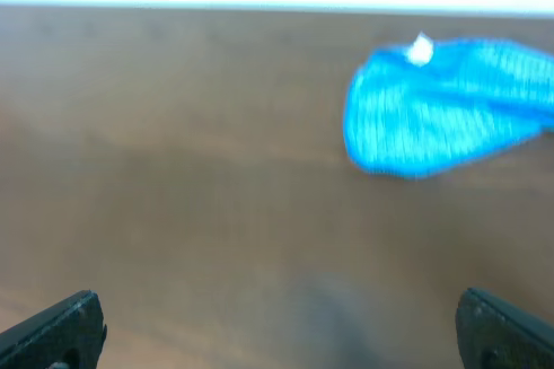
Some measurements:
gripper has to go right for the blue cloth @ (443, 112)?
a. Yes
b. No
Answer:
a.
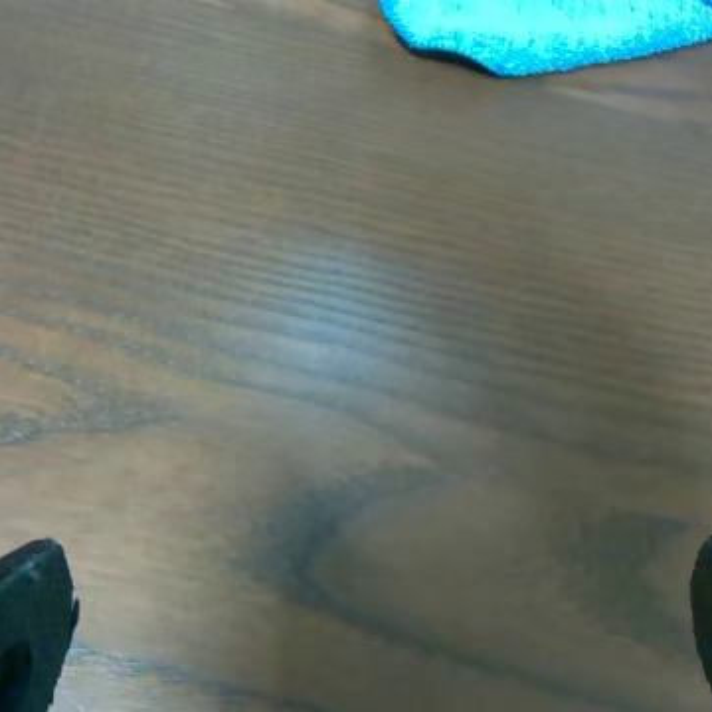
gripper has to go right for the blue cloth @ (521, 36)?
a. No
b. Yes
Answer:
b.
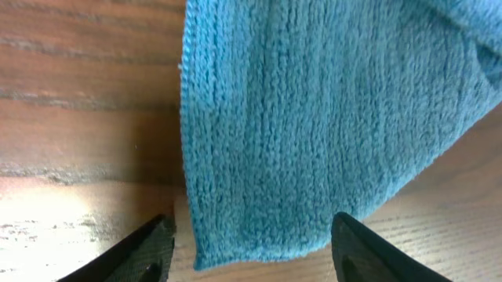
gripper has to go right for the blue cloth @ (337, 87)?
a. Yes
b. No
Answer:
a.
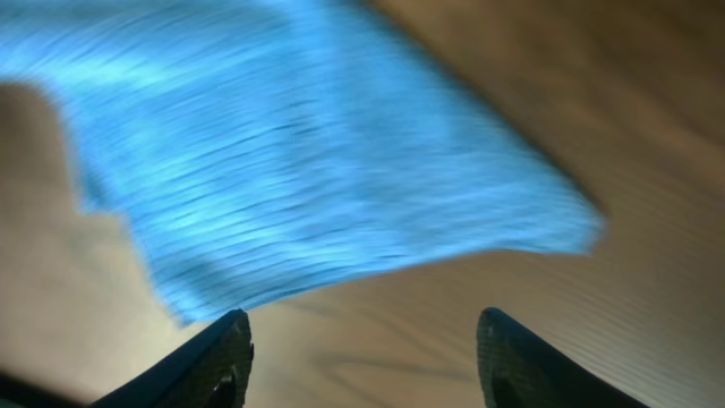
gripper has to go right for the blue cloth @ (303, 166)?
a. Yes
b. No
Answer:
b.
